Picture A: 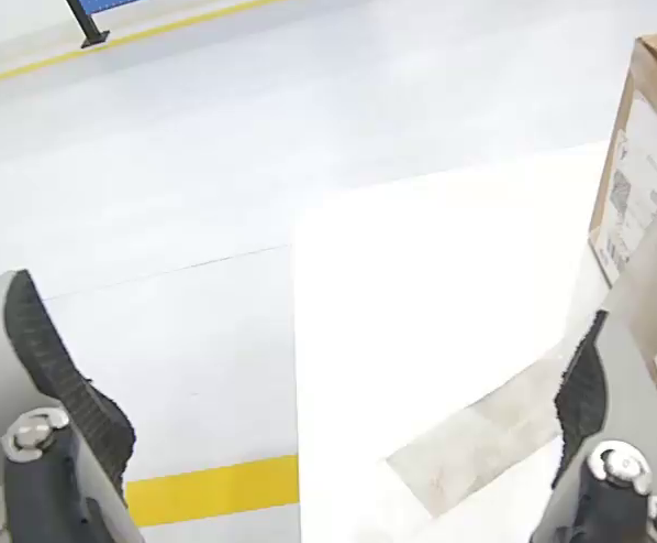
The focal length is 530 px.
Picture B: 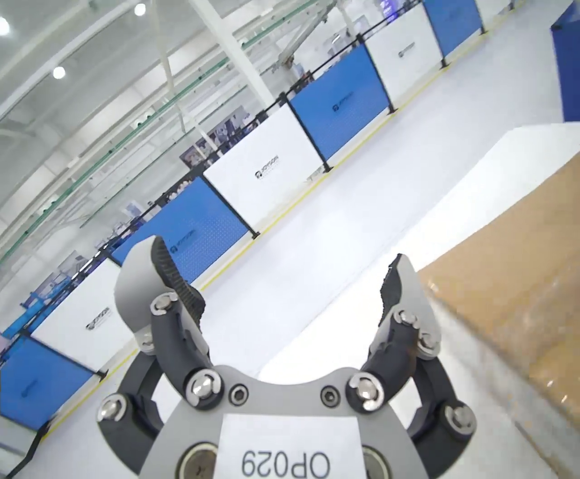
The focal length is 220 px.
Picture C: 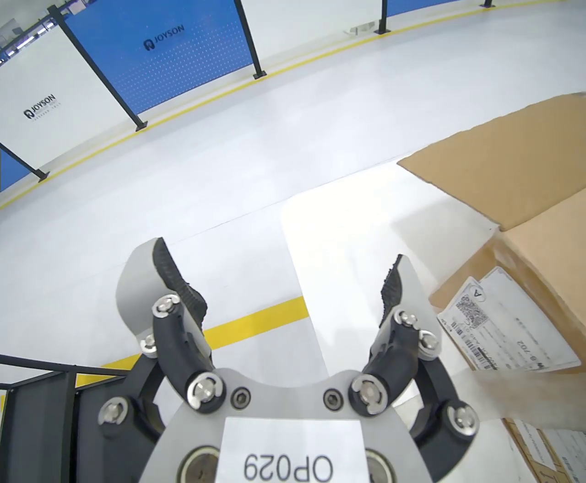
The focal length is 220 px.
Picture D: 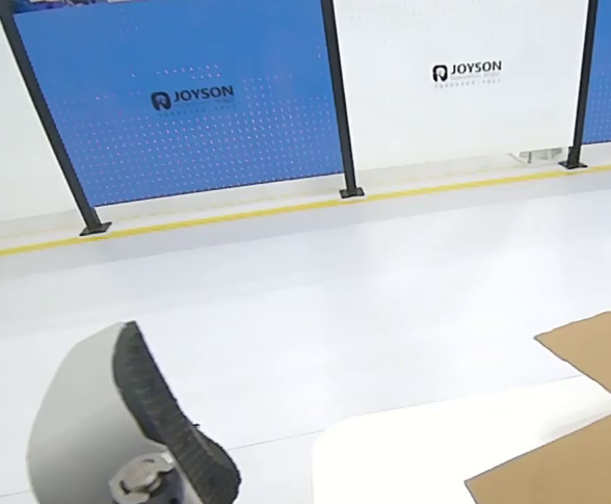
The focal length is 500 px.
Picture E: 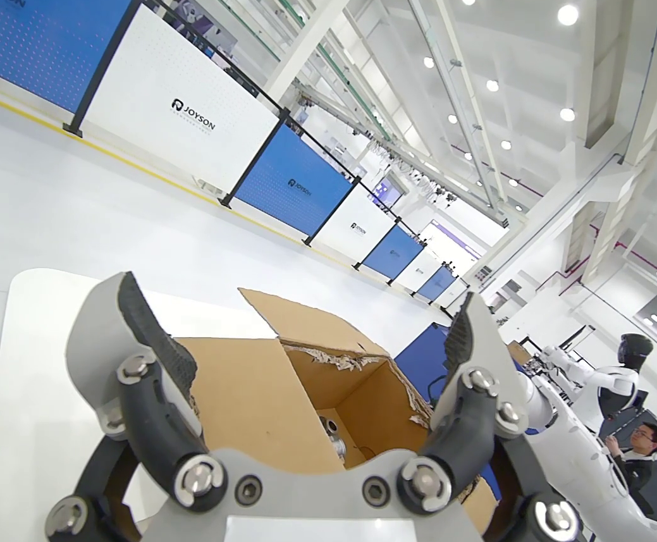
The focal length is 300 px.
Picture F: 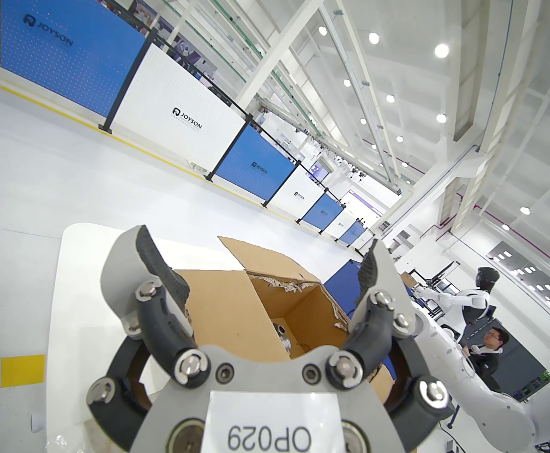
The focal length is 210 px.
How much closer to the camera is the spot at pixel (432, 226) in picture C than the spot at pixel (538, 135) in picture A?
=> 1.20 m
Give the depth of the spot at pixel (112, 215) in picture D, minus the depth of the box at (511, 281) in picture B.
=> 2.85 m
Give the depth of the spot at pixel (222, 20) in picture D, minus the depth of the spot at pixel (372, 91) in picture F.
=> -3.44 m
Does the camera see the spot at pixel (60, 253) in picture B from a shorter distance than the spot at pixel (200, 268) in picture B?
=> nope
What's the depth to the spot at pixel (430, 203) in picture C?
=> 0.34 m
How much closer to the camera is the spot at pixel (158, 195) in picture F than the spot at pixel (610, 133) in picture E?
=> 4.43 m
